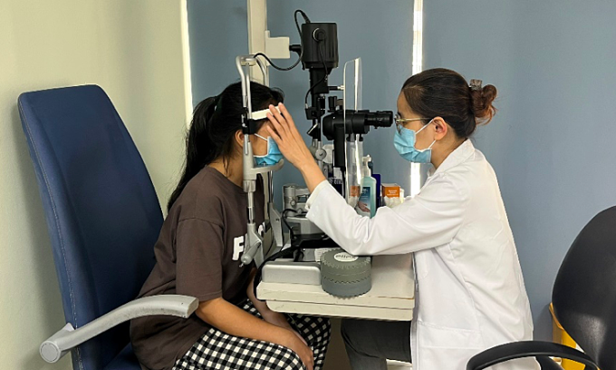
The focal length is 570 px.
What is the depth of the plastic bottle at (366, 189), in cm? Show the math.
Opposite edges: (370, 156), (363, 215)
True size ≈ 18.0 cm
Size in the image = sqrt((370 - 363)^2 + (215 - 156)^2) = 59 px
Distance = focal length * true size / size in the image = 570 * 18.0 / 59 = 173.9 cm
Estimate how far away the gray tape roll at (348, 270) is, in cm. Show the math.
Opposite edges: (319, 273), (371, 273)
True size ≈ 11.3 cm
Size in the image = 371 - 319 = 52 px
Distance = focal length * true size / size in the image = 570 * 11.3 / 52 = 123.9 cm
